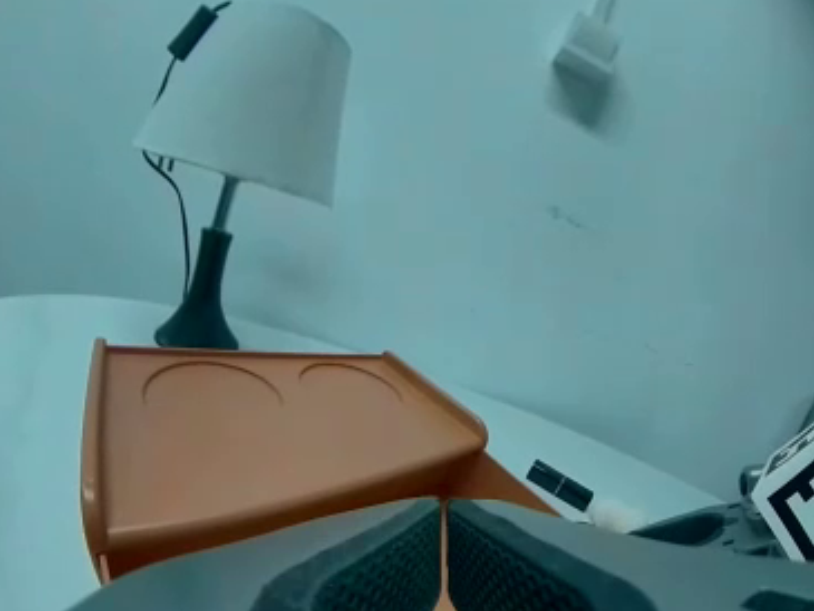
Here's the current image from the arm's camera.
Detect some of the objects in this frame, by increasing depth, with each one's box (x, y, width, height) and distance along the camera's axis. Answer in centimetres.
- orange plastic tray: [83, 341, 403, 237], 13.1 cm
- white table lamp: [134, 0, 216, 350], 22.1 cm

